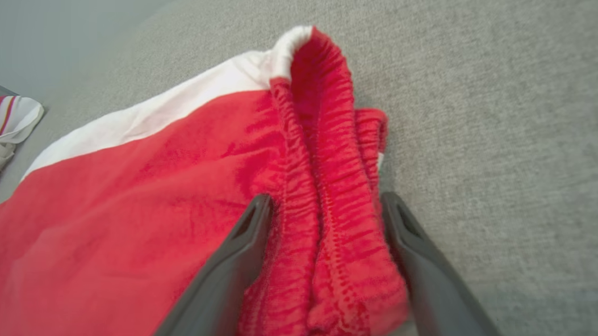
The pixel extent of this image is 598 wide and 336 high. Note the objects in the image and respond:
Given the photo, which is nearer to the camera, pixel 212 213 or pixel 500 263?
pixel 500 263

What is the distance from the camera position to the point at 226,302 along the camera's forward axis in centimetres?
7.0

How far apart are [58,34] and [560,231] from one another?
932 millimetres

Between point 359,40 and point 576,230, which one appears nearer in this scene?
point 576,230

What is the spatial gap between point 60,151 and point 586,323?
267 mm

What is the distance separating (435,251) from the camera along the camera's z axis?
0.239ft

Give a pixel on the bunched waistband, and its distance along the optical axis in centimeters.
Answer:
(321, 117), 10.3 centimeters

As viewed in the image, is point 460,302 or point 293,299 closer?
point 460,302

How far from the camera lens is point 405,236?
7.9cm

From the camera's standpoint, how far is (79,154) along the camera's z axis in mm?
179

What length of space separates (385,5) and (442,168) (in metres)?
0.09

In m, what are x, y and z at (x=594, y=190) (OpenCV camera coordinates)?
(0.077, 0.006, 0.065)

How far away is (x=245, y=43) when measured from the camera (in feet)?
0.56

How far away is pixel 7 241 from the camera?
18.6cm

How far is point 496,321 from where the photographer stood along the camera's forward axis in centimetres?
6.6

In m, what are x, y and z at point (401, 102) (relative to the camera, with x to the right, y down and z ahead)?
(0.038, -0.024, 0.102)

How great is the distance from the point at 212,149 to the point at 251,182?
0.03 m

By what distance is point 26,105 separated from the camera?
38.9 centimetres
